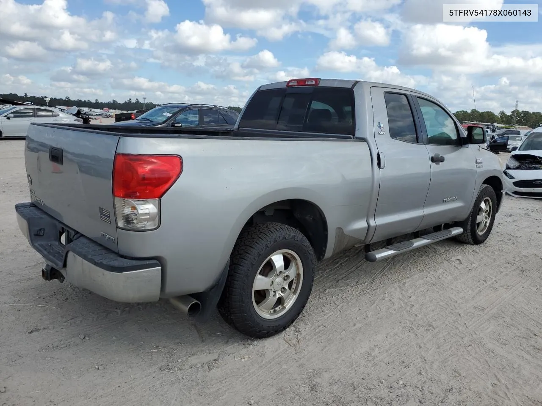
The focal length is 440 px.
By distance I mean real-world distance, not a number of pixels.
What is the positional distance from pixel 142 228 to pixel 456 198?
3.74 meters

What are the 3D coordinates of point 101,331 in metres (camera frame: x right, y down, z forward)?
(-1.26, 0.96, 3.24)

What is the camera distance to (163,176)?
7.98 ft

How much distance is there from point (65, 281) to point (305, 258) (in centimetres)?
228

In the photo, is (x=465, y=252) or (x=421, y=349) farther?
(x=465, y=252)

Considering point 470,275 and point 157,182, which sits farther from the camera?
point 470,275

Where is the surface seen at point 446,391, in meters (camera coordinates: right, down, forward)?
(1.09, 1.17, 2.70)

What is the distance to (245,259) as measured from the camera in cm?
291

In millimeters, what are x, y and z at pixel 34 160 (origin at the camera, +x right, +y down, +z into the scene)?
(-1852, -337, 3414)

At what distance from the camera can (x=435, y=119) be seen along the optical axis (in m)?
4.74

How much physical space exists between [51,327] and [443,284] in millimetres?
3568

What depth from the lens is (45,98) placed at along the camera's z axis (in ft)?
81.3

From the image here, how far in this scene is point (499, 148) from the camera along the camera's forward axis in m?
5.62

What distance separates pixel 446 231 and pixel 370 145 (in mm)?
1857

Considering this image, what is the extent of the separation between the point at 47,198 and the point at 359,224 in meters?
2.50

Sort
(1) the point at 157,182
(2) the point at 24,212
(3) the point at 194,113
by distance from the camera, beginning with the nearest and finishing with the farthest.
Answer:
(1) the point at 157,182
(2) the point at 24,212
(3) the point at 194,113

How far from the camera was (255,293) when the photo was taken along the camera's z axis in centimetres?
324

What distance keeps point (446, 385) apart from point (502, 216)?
19.2 feet

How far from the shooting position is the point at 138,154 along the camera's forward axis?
2.39 meters

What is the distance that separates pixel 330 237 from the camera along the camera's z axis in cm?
354

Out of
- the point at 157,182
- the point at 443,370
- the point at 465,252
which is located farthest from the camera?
the point at 465,252

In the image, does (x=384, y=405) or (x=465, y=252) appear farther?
(x=465, y=252)

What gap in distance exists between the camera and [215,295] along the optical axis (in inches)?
112
